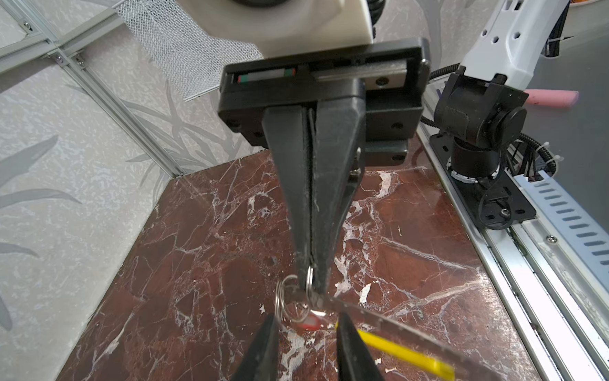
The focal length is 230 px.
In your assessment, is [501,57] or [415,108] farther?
[501,57]

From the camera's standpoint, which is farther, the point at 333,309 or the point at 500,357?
the point at 333,309

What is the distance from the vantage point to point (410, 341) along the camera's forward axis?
0.261 meters

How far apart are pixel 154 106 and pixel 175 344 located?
0.575 meters

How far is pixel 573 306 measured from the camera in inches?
9.26

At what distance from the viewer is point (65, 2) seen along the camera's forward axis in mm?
502

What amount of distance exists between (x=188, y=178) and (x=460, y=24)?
0.780m

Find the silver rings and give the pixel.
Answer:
[288,301]

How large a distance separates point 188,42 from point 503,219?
2.211ft

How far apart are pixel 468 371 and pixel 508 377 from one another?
0.033 metres

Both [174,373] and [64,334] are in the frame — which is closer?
[174,373]

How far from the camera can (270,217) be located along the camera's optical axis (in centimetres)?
47.5

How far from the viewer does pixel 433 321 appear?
26.9 cm

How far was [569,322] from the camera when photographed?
231 millimetres

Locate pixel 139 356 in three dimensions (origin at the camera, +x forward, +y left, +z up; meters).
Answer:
(0.379, 0.269, -0.253)

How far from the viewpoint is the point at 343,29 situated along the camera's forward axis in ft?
0.302

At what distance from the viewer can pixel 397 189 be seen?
40.8cm

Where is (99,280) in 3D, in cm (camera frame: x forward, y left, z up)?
(53.5, 47.1, -19.3)
